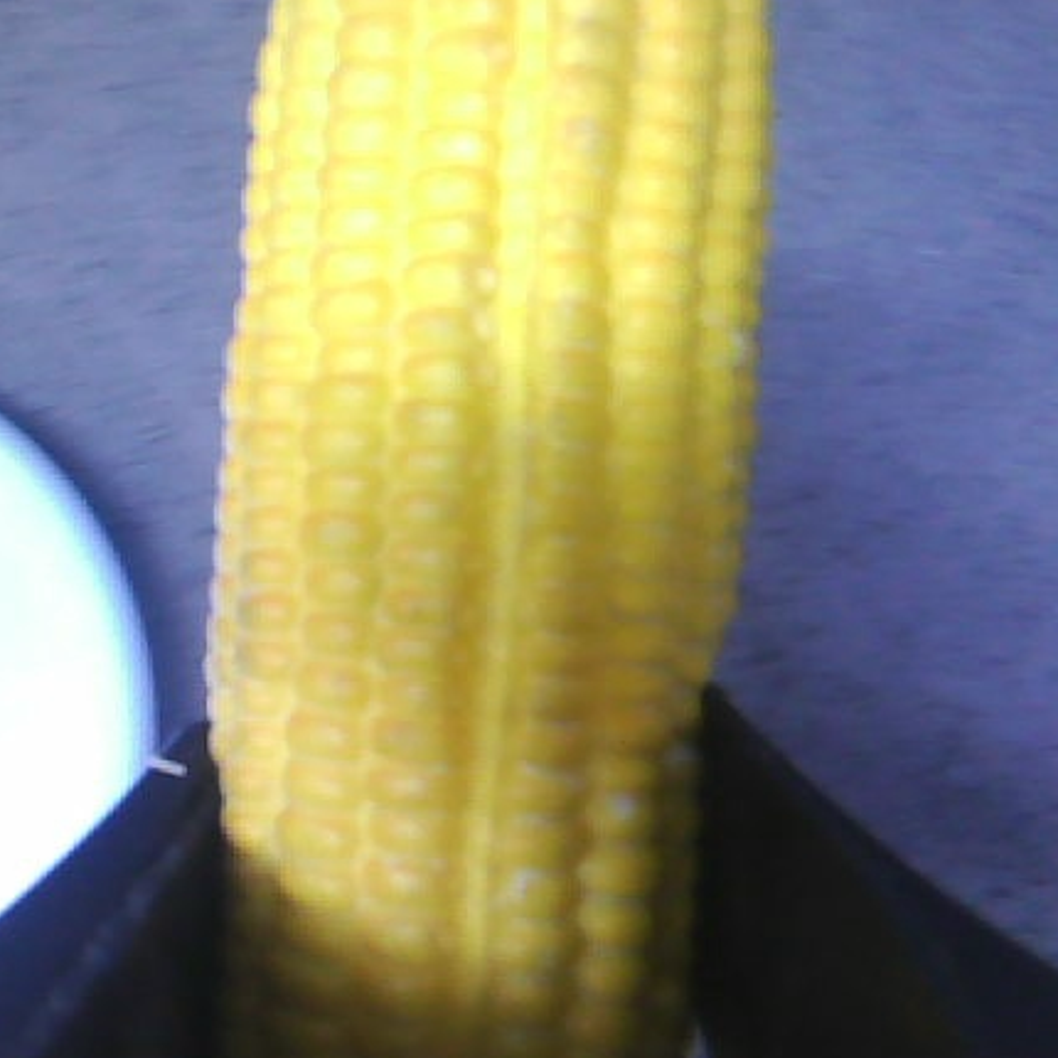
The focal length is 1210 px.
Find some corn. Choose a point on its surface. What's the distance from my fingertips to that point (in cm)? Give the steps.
Where the fingertips would meet: at (471, 808), depth: about 11.7 cm
Corn: at (488, 399), depth: about 9.1 cm
Forward = object depth - fingertip depth = 9.1 - 11.7 = -2.6 cm
Right of the fingertips: about 0.1 cm
Down from the fingertips: about -3.8 cm
Total distance = sqrt(forward^2 + right^2 + down^2) = sqrt((-2.6)^2 + 0.1^2 + (-3.8)^2) = 4.6 cm
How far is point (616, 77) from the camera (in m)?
0.095
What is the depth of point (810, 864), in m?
0.085
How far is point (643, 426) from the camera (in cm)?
9.4
